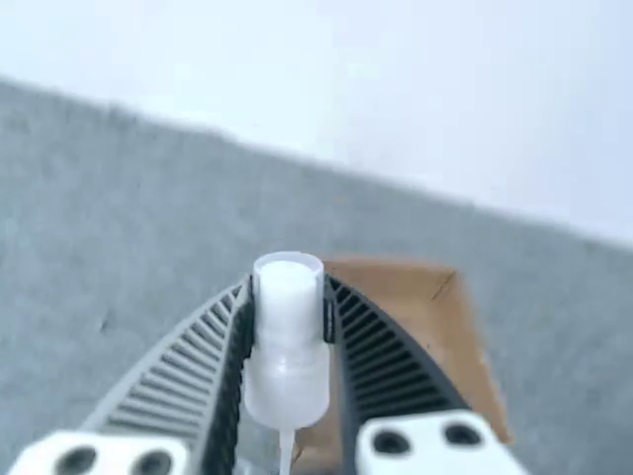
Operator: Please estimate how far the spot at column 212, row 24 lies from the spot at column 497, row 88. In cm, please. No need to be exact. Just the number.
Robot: 31
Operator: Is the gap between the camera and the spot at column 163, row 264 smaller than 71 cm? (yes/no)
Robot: yes
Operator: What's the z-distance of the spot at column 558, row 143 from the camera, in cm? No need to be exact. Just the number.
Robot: 53
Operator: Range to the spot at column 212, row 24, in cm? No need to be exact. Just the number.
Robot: 47
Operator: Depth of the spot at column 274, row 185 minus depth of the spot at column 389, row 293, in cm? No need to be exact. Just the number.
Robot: 9
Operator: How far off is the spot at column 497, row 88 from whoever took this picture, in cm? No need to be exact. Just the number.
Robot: 49
